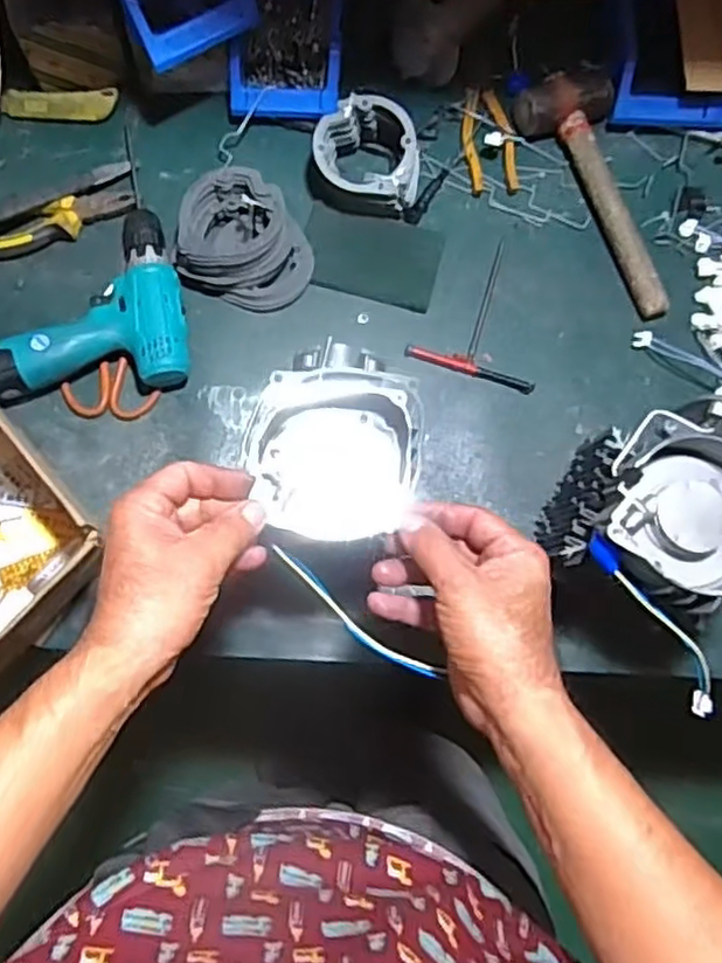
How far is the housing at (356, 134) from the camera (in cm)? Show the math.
Opposite edges: (365, 92), (365, 203)
Real span: about 11.3 cm
Apparent span = 203 - 92 = 111 px
Focal length: about 760 px
Distance from the camera = focal length * real span / apparent span = 760 * 11.3 / 111 = 77.4 cm
